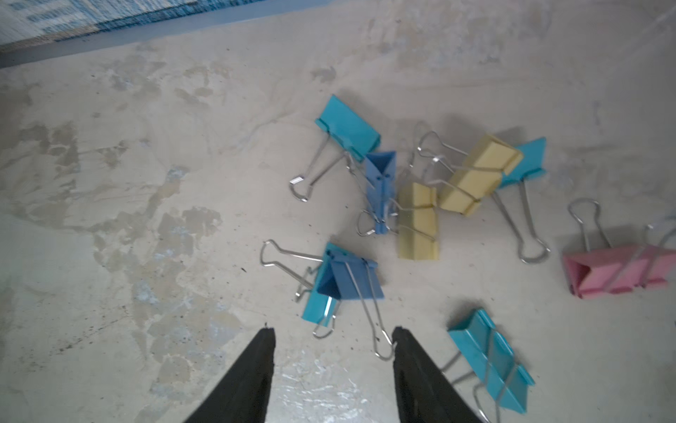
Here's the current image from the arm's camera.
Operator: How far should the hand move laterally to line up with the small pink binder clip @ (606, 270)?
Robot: Right: 16.7 centimeters
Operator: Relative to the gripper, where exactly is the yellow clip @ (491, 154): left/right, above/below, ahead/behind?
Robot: Right: 9.6 centimeters / up: 5.0 centimeters / forward: 8.4 centimeters
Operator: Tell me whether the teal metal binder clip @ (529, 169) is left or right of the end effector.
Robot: Right
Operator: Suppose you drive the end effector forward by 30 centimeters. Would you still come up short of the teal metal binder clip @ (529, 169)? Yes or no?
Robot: No
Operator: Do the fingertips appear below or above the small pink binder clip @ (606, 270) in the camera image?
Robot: Below
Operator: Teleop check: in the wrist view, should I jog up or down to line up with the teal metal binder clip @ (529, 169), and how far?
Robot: Up: 3.5 centimeters
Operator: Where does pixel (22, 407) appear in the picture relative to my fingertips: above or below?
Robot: Below
